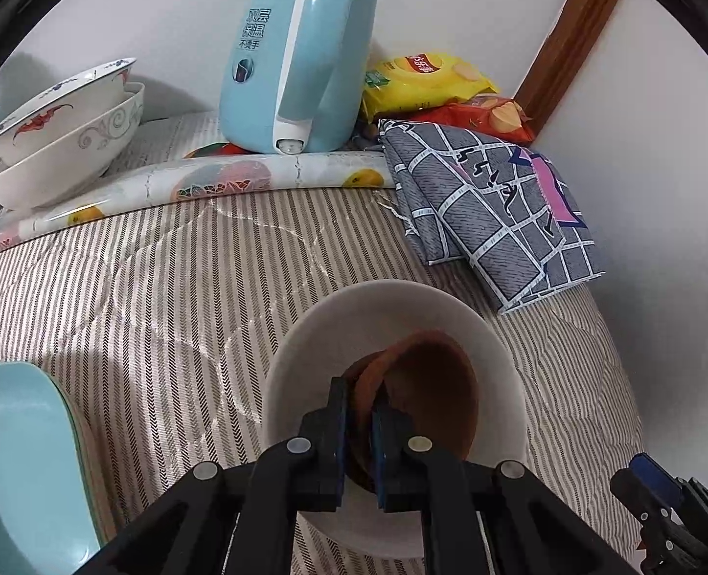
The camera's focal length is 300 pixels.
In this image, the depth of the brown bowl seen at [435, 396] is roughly 12.8 centimetres.
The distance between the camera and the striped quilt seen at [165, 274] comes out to 17.7 centimetres.
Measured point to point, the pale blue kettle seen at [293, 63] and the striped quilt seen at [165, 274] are 16.2 centimetres apart.
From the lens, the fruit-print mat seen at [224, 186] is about 21.2 centimetres away.
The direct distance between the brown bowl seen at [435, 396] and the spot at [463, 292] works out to 12.8 centimetres.
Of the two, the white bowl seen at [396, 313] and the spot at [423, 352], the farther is the white bowl seen at [396, 313].
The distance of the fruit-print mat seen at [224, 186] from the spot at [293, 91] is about 9.0 centimetres.
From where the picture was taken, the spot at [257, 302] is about 18.5 centimetres away.
